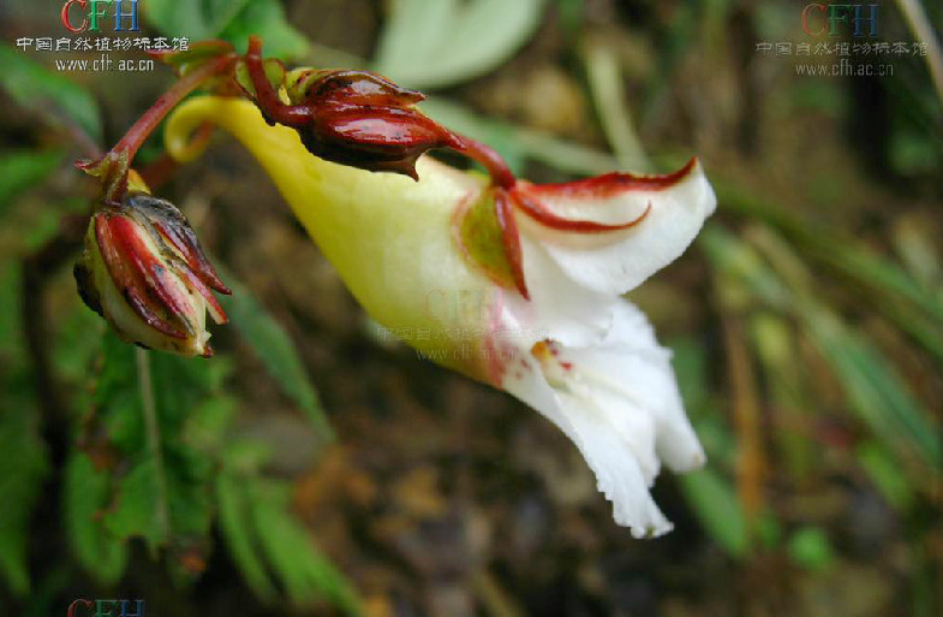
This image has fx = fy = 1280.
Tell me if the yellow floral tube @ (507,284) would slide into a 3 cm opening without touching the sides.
yes
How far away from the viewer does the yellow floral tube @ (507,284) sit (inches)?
3.5 in
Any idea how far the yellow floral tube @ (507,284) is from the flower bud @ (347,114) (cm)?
1.7 cm
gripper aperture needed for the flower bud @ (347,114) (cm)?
0.6 cm
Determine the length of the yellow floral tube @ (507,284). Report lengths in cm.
4.3 cm
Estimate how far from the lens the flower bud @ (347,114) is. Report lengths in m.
0.080 m
